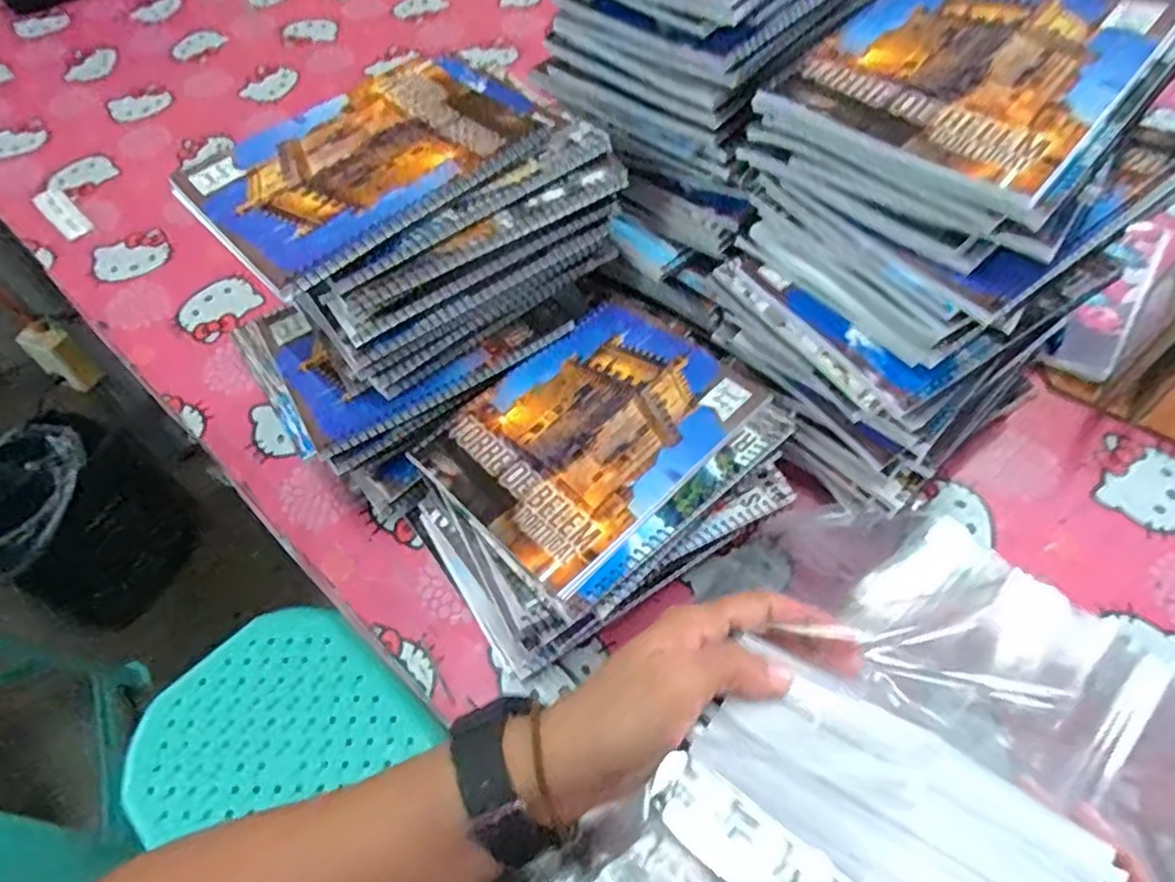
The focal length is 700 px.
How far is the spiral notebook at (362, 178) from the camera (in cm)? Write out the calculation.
Edges: (221, 243), (523, 93)
True span ~ 21.6 cm
Span in the image = sqrt((523 - 221)**2 + (243 - 93)**2) = 337 px
Depth = focal length * true span / span in the image = 700 * 21.6 / 337 = 44.9 cm
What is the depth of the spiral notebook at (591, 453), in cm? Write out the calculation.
Edges: (494, 539), (709, 352)
True span ~ 18.9 cm
Span in the image = sqrt((709 - 494)**2 + (539 - 352)**2) = 285 px
Depth = focal length * true span / span in the image = 700 * 18.9 / 285 = 46.4 cm
